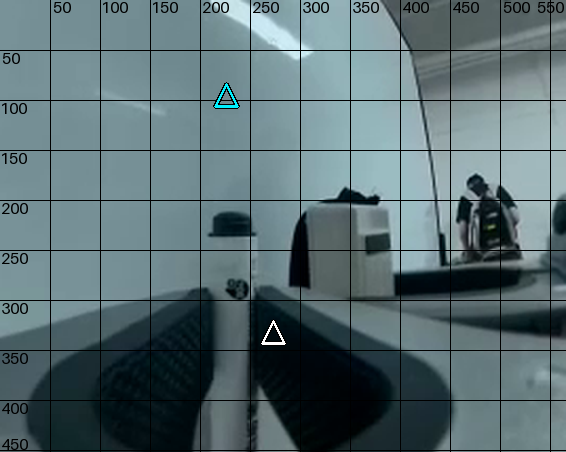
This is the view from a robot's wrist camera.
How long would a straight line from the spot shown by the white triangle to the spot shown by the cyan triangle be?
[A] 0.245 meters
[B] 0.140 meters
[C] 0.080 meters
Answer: [B]
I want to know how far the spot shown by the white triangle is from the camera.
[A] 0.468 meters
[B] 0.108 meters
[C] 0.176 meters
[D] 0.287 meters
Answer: [B]
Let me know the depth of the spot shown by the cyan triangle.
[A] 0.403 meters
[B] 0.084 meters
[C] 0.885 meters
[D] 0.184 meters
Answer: [D]
